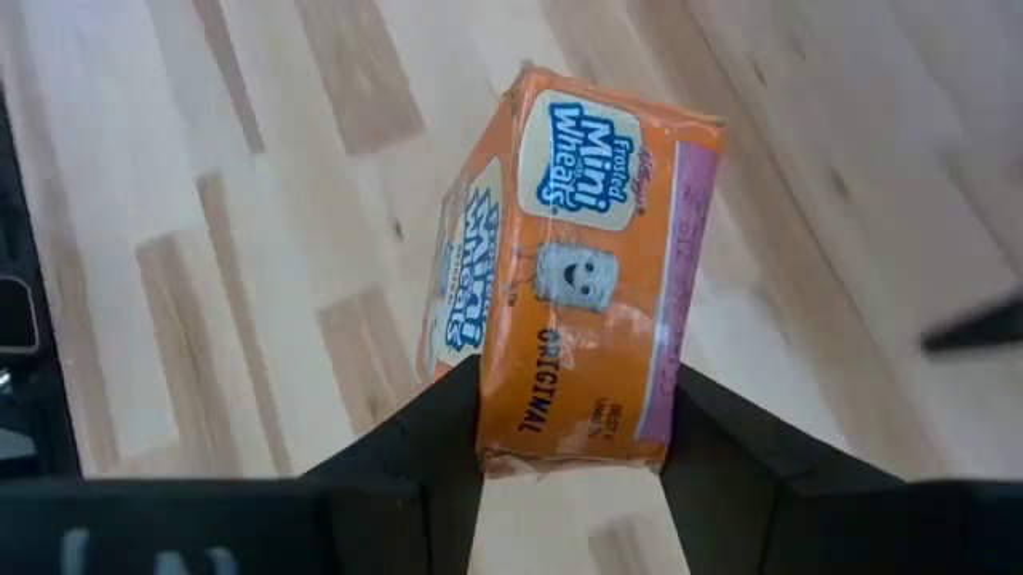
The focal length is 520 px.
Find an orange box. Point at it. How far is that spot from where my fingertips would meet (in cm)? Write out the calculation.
Where the fingertips would meet: pixel (567, 378), depth ≈ 10.9 cm
Orange box: pixel (577, 202), depth ≈ 8.6 cm
Forward = object depth - fingertip depth = 8.6 - 10.9 = -2.3 cm
Right of the fingertips ≈ 0.0 cm
Down from the fingertips ≈ -3.3 cm
Total distance = √(forward² + right² + down²) = √((-2.3)² + 0.0² + (-3.3)²) = 4.0 cm
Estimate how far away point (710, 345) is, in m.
0.256
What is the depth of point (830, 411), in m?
0.246
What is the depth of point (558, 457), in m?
0.089
